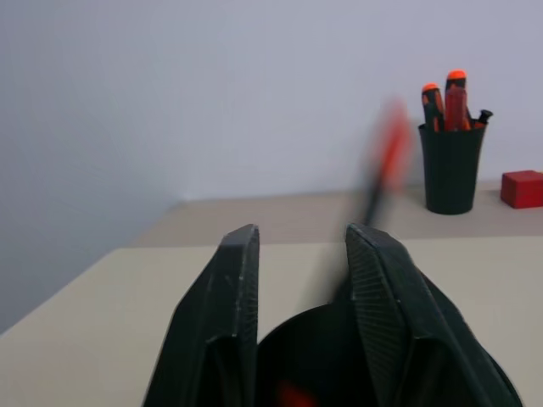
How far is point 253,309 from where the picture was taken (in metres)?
0.07

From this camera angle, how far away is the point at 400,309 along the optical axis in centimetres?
6.1

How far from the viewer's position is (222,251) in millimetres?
77

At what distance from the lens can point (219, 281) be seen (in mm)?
68

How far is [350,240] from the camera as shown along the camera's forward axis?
9.2cm

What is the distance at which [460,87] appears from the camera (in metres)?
0.40

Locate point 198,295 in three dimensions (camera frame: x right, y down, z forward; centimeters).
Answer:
(-1.4, 1.8, 6.6)

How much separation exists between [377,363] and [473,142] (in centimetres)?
44.8

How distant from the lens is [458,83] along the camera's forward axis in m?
0.44

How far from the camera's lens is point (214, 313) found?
61 mm

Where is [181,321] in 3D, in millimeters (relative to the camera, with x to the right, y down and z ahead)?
(-17, 22, 62)

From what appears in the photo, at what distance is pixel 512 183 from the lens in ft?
1.50

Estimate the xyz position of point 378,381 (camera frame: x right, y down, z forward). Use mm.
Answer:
(23, 38, 72)
